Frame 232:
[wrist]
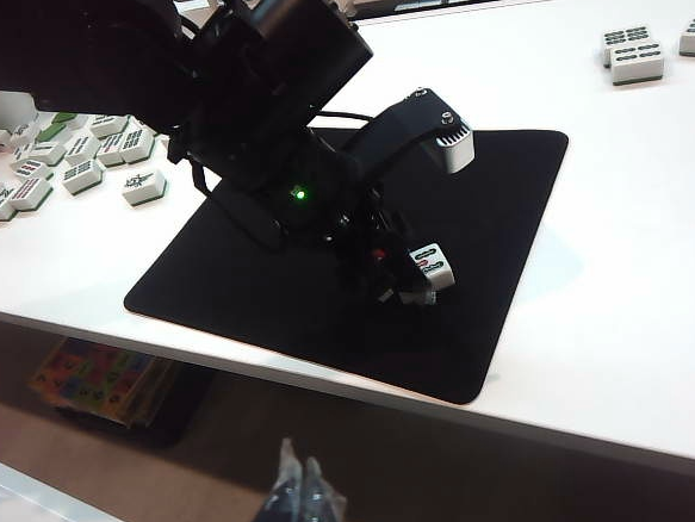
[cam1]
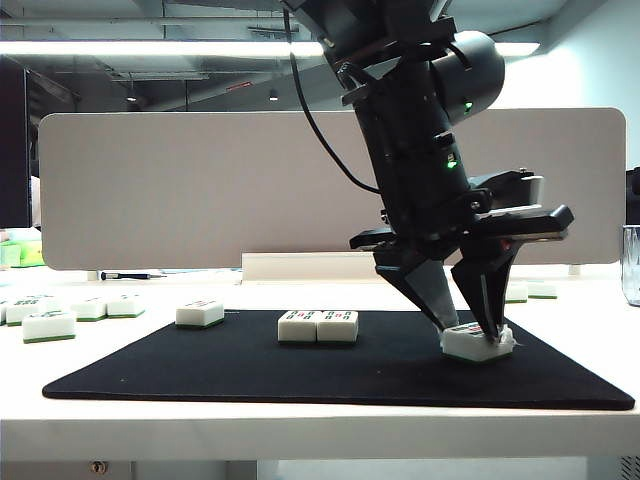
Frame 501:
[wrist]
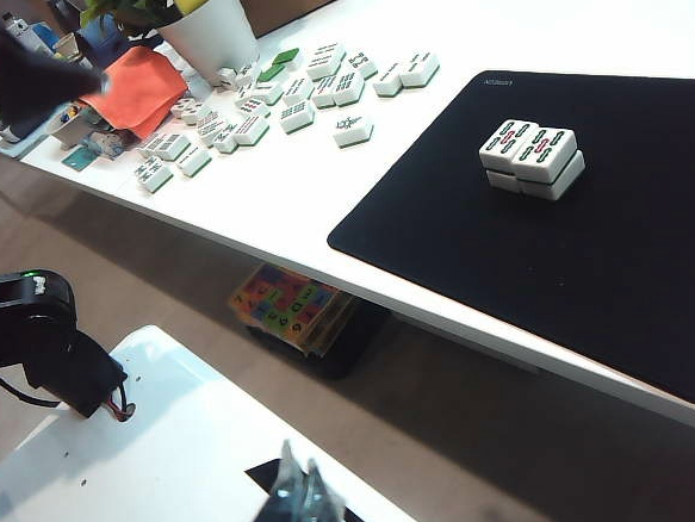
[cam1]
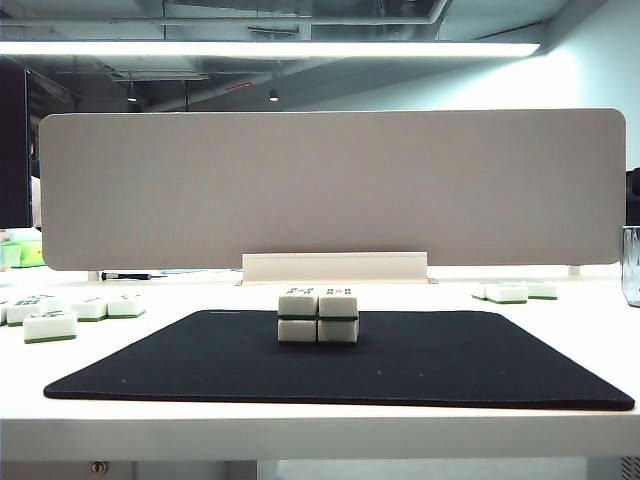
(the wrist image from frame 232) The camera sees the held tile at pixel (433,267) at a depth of 16.0 inches.
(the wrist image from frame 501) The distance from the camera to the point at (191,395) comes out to 19.9 inches.
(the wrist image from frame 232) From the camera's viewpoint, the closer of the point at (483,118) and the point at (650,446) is the point at (650,446).
